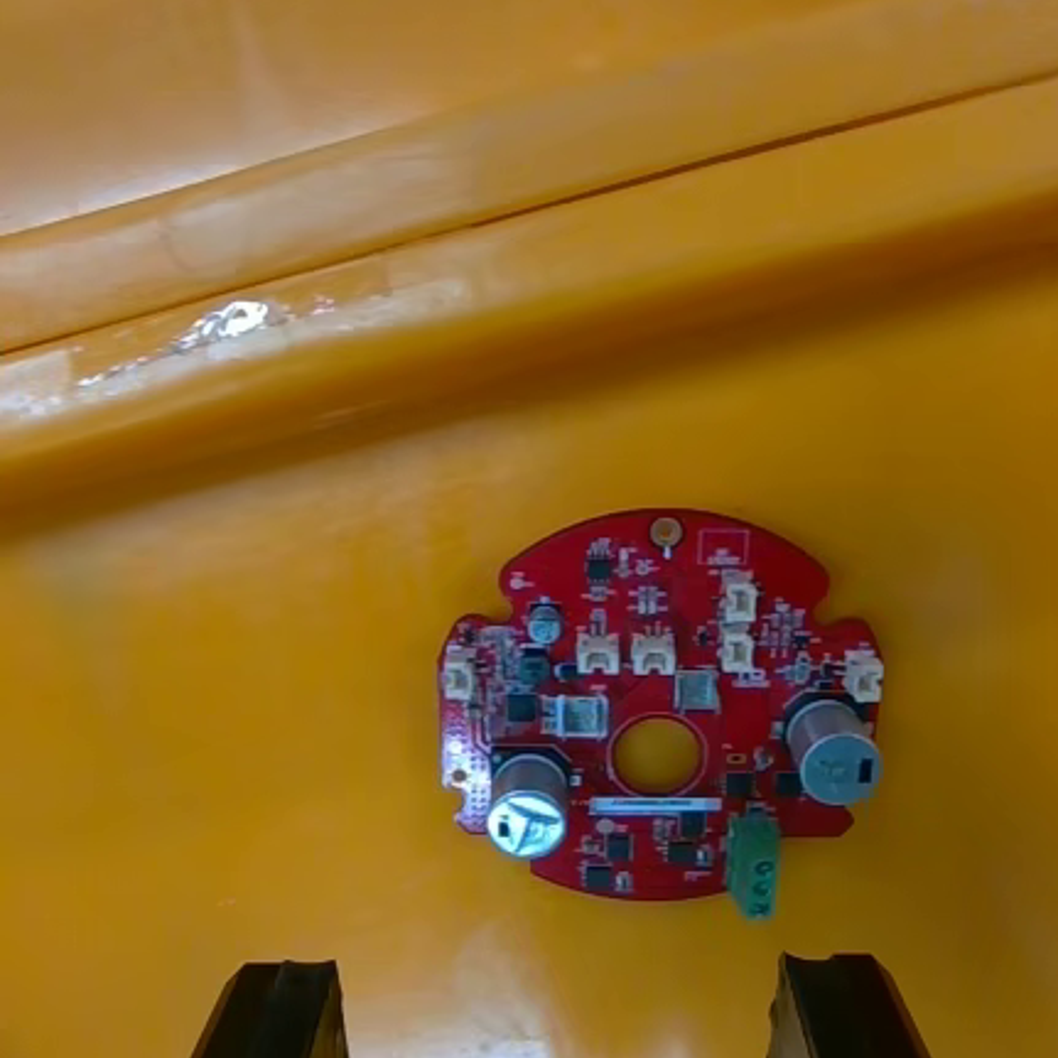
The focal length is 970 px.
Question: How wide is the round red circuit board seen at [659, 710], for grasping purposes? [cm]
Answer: The estimated width of the round red circuit board seen at [659, 710] is 8.6 centimetres.

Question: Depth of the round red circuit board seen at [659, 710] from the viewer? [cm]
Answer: Seen from the camera, the round red circuit board seen at [659, 710] lies at a depth of 19.9 centimetres.

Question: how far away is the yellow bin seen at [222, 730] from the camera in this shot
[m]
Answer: The yellow bin seen at [222, 730] lies at roughly 0.210 metres from the camera.

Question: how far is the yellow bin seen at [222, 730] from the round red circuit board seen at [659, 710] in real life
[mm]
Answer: From the round red circuit board seen at [659, 710] to the yellow bin seen at [222, 730] it is 95 millimetres.

